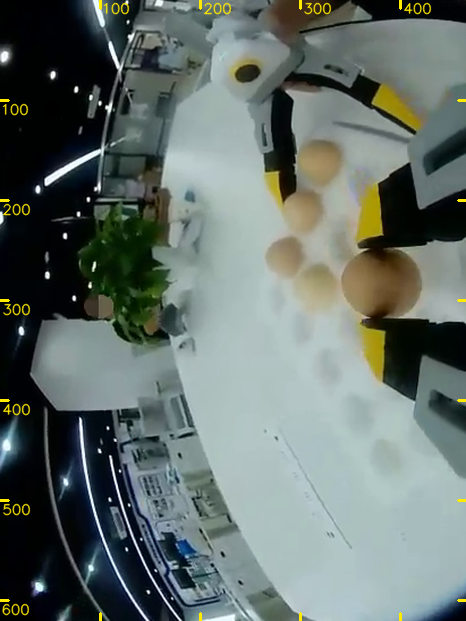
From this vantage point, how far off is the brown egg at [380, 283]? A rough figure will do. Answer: 9 cm.
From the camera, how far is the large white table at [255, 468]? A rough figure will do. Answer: 43 cm.
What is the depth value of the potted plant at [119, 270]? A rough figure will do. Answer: 55 cm.
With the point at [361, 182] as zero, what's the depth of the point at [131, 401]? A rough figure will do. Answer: 321 cm.
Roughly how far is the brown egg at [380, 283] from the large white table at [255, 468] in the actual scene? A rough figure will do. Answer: 49 cm.
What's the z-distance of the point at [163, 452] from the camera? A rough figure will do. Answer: 269 cm.
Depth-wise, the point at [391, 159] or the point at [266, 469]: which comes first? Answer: The point at [391, 159].
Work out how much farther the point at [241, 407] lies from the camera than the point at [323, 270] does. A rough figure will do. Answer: 27 cm.
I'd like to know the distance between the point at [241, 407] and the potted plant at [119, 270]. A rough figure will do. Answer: 43 cm.
